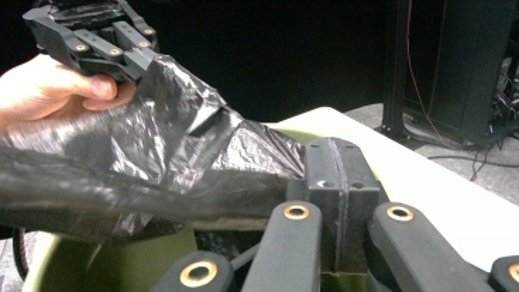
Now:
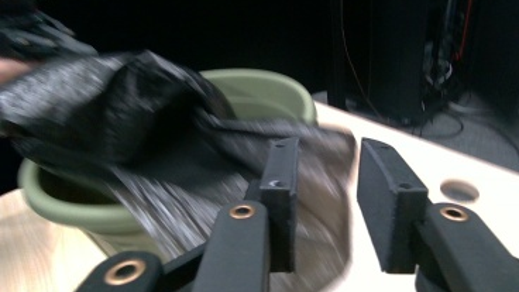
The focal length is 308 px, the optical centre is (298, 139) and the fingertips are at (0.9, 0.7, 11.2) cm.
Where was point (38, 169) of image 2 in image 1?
[53, 256]
